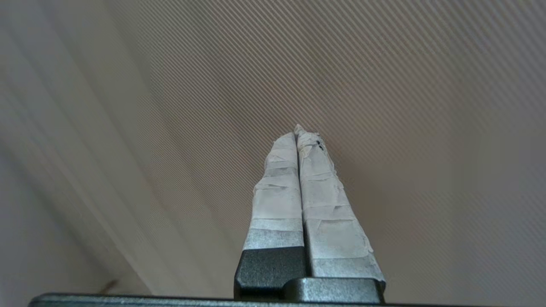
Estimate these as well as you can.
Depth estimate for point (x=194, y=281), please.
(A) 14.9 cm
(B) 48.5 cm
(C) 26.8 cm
B
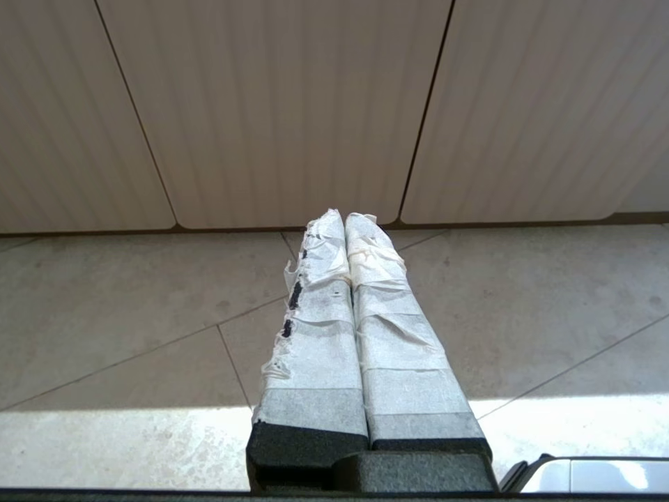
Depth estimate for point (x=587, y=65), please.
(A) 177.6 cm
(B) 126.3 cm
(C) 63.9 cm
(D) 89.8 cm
C
